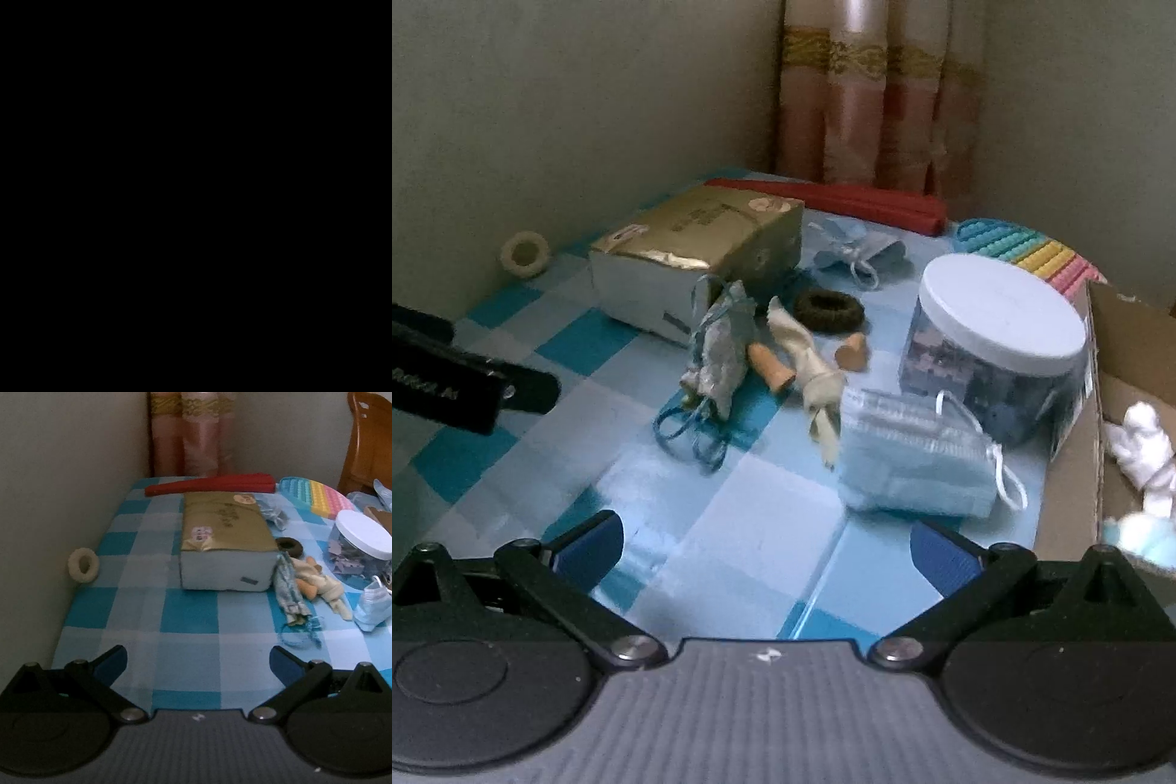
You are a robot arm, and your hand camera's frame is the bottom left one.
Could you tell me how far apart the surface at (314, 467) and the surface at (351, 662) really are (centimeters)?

Roughly 122.2 centimeters in a straight line.

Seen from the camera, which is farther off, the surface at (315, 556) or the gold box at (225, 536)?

The surface at (315, 556) is the farther one.

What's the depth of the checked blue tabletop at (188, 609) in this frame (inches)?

9.0 inches or so.

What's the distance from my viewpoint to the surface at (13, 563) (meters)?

Its depth is about 0.135 meters.

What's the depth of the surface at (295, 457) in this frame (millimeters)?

It's roughly 980 millimeters from the lens.

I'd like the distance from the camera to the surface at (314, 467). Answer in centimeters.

The camera is 100.1 centimeters from the surface at (314, 467).

